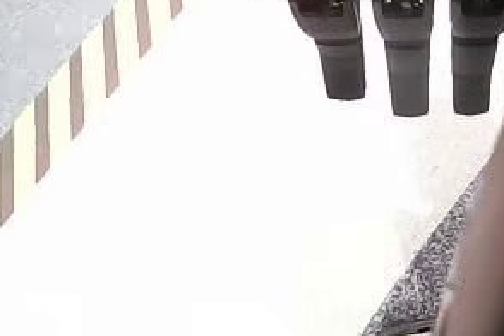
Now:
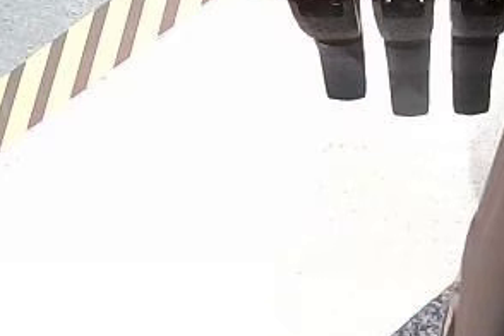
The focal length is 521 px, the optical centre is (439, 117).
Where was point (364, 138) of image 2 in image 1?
[200, 296]
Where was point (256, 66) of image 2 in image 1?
[73, 267]
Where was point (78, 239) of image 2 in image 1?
out of view
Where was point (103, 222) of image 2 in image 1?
out of view
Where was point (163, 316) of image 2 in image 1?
out of view
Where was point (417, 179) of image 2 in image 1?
[262, 315]
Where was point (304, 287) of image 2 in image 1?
out of view
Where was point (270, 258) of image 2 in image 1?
out of view
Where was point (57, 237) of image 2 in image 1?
out of view
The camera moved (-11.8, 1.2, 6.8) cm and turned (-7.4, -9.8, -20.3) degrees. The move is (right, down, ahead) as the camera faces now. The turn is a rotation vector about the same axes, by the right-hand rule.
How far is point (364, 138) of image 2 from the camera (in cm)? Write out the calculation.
Match in image 1: (200, 296)
Lens distortion: small
Corrected for the turn = (200, 296) rotated by (7.4, 9.8, 20.3) degrees = (273, 146)
Disparity in x = 273 - 364 = -91 px
Pixels from centre = 273 - 439 = -166 px
Depth = (focal length × move right - pixels from centre × move ahead) / disparity = (521 × (-11.8) - (-166) × 6.8) / (-91) = (-6147.8 - (-1128.8)) / (-91) = -5019 / (-91) = 55.2 cm
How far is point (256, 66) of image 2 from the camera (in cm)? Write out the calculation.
Match in image 1: (73, 267)
Lens distortion: small
Corrected for the turn = (73, 267) rotated by (7.4, 9.8, 20.3) degrees = (181, 81)
Disparity in x = 181 - 256 = -75 px
Pixels from centre = 181 - 439 = -258 px
Depth = (focal length × move right - pixels from centre × move ahead) / disparity = (521 × (-11.8) - (-258) × 6.8) / (-75) = (-6147.8 - (-1754.4)) / (-75) = -4393.4 / (-75) = 58.6 cm
